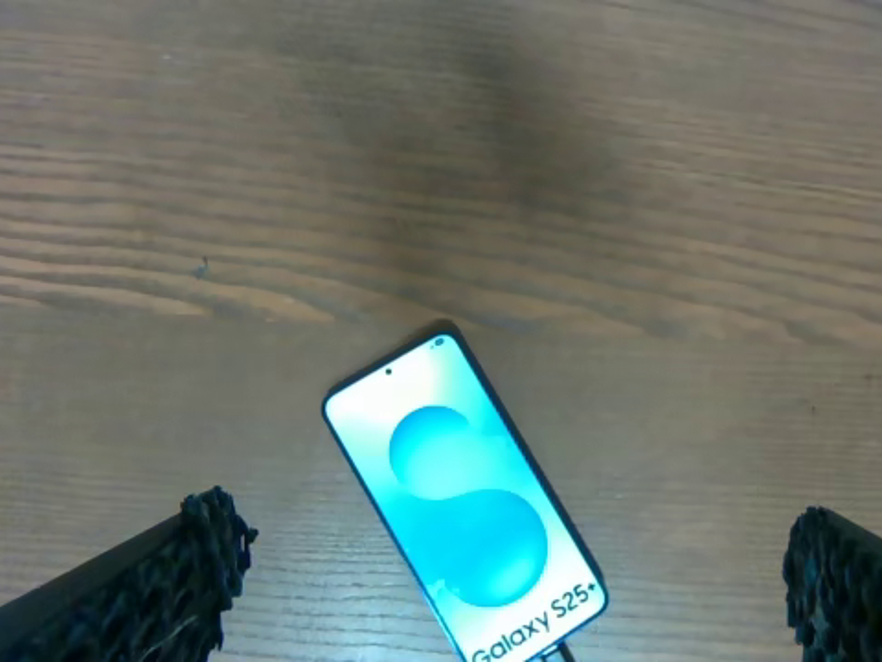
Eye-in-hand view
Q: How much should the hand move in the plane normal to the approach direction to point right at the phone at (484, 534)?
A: 1.5 cm to the left / 13.9 cm down.
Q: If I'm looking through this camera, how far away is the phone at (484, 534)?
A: 28.3 cm.
